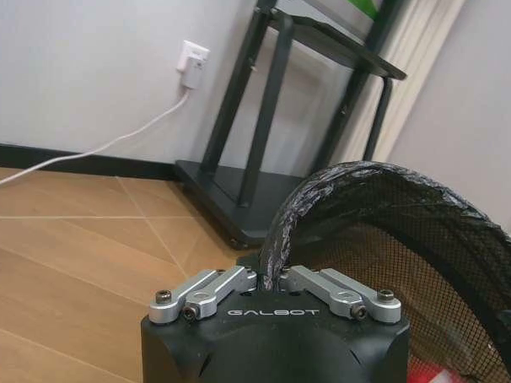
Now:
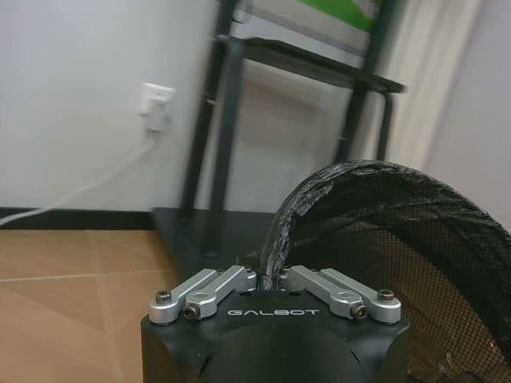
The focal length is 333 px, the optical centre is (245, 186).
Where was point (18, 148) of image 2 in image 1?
[65, 92]
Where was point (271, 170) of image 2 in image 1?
[275, 134]
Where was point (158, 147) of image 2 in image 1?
[188, 104]
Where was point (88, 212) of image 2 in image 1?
[119, 159]
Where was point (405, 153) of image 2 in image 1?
[385, 130]
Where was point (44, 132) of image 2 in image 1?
[90, 79]
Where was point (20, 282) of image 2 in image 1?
[85, 219]
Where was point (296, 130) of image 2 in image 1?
[301, 100]
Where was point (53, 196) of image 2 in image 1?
[90, 142]
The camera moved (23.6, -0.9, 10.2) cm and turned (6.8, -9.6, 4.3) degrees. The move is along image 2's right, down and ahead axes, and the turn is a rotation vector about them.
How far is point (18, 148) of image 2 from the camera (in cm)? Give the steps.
In image 1: (65, 92)
Lens distortion: small
With the camera's turn undone = (65, 92) rotated by (-6.8, 9.6, -4.3) degrees = (130, 149)
Parallax in x = 130 - 18 = 112 px
Pixels from centre = 130 - 245 = -115 px
Depth = (focal length × move right - pixels from centre × move ahead) / parallax = (333 × 23.6 - (-115) × 10.2) / 112 = (7858.8 - (-1173)) / 112 = 9031.8 / 112 = 80.6 cm
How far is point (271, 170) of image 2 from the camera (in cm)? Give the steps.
In image 1: (275, 134)
Lens distortion: small
With the camera's turn undone = (275, 134) rotated by (-6.8, 9.6, -4.3) degrees = (329, 169)
Parallax in x = 329 - 271 = 58 px
Pixels from centre = 329 - 245 = 84 px
Depth = (focal length × move right - pixels from centre × move ahead) / parallax = (333 × 23.6 - 84 × 10.2) / 58 = (7858.8 - 856.8) / 58 = 7002 / 58 = 120.7 cm
